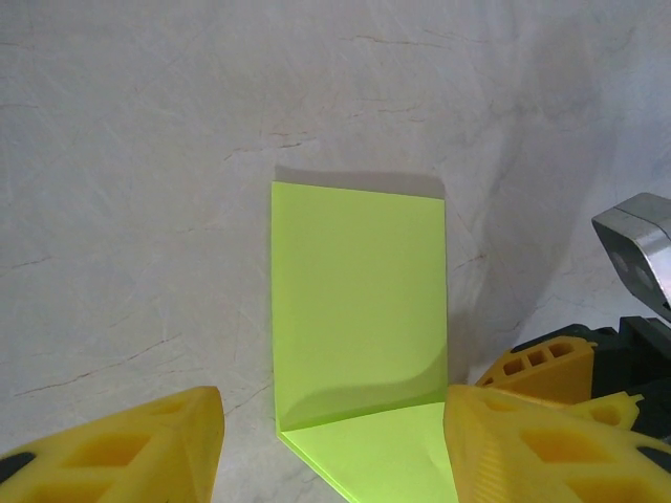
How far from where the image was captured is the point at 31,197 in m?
0.110

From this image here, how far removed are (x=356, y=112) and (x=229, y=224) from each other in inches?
2.99

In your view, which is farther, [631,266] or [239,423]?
[631,266]

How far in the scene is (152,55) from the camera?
0.128 metres

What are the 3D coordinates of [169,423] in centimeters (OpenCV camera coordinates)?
(-2.9, 3.1, 7.3)

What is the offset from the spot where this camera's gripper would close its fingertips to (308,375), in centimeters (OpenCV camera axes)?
(-0.9, 1.3, 6.8)

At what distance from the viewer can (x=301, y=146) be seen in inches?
6.28

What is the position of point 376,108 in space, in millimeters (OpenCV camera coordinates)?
(21, -64, 182)

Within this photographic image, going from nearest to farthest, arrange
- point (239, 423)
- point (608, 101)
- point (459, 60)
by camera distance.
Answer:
point (239, 423)
point (459, 60)
point (608, 101)

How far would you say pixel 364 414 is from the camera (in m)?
0.175

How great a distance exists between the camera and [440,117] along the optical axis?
0.677 ft

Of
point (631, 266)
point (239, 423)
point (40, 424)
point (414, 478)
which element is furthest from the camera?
point (414, 478)

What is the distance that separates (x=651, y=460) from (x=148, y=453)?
76mm

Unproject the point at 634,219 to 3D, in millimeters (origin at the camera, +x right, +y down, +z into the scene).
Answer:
(116, -13, 154)

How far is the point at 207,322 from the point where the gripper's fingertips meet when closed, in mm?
62

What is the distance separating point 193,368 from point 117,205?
57 millimetres

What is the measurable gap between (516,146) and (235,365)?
0.206 metres

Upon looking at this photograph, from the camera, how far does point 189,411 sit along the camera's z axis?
7.7 cm

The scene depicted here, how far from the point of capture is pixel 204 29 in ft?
0.452

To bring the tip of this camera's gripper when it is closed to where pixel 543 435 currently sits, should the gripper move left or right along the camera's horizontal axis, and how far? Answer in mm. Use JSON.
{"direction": "right", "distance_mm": 37}

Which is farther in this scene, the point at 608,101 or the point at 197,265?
the point at 608,101

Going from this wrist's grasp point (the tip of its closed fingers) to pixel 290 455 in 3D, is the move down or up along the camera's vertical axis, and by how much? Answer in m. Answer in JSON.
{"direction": "down", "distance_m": 0.042}

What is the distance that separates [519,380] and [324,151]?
139 millimetres

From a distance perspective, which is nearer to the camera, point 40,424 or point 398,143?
point 40,424

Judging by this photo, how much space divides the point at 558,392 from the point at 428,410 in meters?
0.061

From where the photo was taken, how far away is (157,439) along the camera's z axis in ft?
0.225

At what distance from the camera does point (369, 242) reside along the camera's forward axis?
17.9 cm
